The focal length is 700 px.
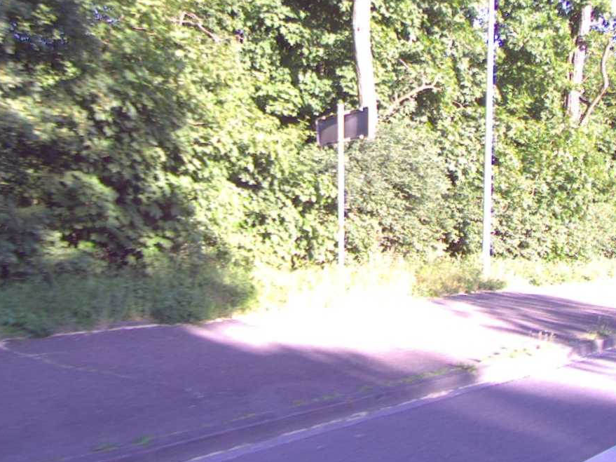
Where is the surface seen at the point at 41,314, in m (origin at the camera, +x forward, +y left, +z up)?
(7.82, 3.12, -0.94)

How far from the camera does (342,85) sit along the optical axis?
57.7 feet

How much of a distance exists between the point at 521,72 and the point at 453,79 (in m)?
8.01

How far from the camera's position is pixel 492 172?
17036 mm

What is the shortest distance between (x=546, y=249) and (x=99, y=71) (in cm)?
1363

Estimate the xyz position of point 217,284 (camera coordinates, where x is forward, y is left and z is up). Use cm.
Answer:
(978, 129, -72)

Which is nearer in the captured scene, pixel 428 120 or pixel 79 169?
pixel 79 169

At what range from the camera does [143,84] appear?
9.56 m

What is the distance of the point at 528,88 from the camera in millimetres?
24394

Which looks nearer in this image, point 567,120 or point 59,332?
point 59,332

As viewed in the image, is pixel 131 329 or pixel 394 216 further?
pixel 394 216

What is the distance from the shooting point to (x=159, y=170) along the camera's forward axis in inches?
396

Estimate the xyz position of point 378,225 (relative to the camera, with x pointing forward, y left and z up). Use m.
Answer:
(14.40, -1.36, 0.10)

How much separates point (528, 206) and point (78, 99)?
12.8 meters

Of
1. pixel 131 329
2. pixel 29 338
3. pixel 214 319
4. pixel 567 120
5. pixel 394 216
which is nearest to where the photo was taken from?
pixel 29 338

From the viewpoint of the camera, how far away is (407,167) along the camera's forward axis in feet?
47.6

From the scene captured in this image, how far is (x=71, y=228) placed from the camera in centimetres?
1031

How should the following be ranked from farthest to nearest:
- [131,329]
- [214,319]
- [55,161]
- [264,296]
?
[55,161] → [264,296] → [214,319] → [131,329]

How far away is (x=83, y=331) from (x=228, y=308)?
2.28 metres

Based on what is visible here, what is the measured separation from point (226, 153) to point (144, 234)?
2496 mm

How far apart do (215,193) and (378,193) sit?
3.79 metres

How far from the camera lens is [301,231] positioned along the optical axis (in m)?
13.4

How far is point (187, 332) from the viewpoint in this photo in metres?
8.06
